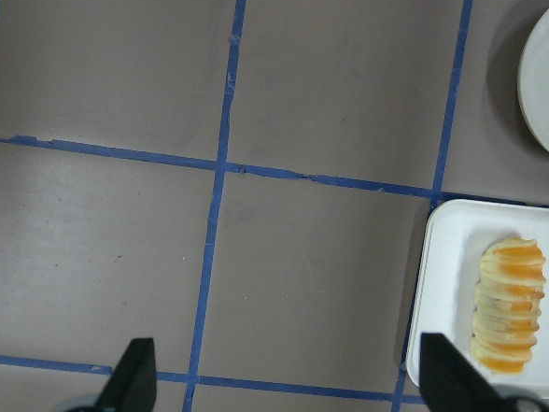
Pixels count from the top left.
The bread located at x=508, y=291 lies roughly 393 millimetres from the fingertips.
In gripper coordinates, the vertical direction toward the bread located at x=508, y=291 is down.
